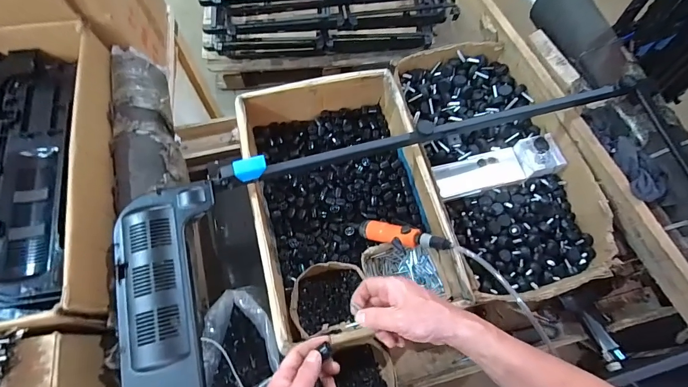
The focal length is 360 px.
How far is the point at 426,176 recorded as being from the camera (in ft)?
2.313

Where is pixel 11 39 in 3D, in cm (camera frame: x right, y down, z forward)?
(-67.8, -31.4, 73.8)

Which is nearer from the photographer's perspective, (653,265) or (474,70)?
(653,265)

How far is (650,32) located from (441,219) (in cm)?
70.4

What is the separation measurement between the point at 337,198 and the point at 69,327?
525 millimetres

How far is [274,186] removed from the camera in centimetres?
82.1

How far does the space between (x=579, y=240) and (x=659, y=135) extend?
253 mm

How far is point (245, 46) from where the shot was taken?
1.653 metres

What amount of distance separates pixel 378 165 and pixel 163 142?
1.493ft

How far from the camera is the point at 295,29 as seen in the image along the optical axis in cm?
165.1

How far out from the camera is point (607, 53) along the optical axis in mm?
826

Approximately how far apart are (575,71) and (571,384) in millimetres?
756

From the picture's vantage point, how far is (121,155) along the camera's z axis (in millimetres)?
693

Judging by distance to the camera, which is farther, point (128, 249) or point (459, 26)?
point (459, 26)

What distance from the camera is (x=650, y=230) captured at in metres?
0.679

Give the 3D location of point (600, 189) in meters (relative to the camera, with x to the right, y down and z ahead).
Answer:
(0.518, -0.008, 0.730)

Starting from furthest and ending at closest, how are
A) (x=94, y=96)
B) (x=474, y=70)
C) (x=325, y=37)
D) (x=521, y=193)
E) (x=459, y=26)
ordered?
(x=459, y=26), (x=325, y=37), (x=474, y=70), (x=521, y=193), (x=94, y=96)

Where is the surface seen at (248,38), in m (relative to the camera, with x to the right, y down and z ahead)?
(-0.431, -0.697, 1.628)

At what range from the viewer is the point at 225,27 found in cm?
151.7

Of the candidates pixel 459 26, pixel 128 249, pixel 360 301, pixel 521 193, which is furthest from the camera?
pixel 459 26

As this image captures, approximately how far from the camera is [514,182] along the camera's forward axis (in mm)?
855

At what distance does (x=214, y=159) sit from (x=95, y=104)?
270 millimetres

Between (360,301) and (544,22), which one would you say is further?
(544,22)
